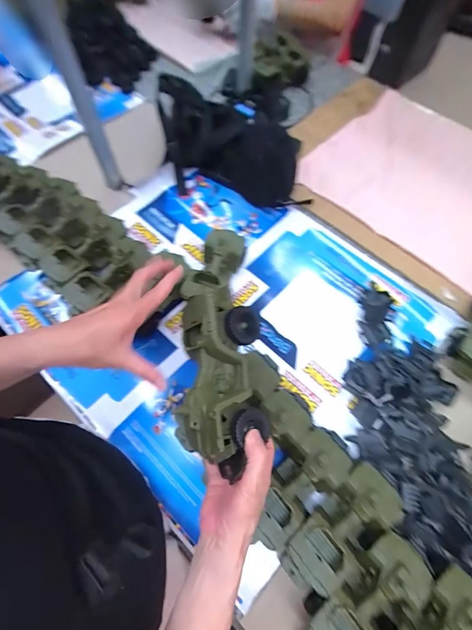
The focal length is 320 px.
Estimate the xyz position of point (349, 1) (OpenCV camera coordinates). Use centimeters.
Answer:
(36.9, -101.2, 107.8)

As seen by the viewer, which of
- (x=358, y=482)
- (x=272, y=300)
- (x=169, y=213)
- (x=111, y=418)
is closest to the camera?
(x=358, y=482)

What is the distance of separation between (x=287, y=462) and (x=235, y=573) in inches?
9.42

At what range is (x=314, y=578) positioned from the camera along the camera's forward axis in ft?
1.315

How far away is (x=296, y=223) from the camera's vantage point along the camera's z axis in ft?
2.437

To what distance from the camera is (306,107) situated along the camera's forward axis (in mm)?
968

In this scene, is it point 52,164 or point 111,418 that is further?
point 52,164

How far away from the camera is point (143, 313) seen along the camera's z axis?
13.01 inches

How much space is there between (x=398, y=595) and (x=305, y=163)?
0.808m

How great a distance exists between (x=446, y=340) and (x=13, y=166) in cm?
96.5

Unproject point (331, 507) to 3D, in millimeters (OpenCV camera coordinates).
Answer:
(142, 287, 471)

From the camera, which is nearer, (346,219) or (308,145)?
(346,219)

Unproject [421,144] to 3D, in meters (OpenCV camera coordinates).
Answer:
(0.471, -0.431, 0.835)

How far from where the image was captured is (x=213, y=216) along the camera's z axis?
0.758m

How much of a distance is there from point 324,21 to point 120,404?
1346mm

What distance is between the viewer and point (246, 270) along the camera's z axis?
68.8 centimetres

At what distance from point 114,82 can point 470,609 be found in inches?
53.81

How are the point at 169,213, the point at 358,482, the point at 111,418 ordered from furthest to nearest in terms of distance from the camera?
the point at 169,213 → the point at 111,418 → the point at 358,482

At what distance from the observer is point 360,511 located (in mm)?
434

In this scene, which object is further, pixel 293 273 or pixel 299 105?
pixel 299 105

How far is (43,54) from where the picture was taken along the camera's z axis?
0.901 metres

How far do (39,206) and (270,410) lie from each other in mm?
608

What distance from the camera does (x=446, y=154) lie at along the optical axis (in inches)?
32.60
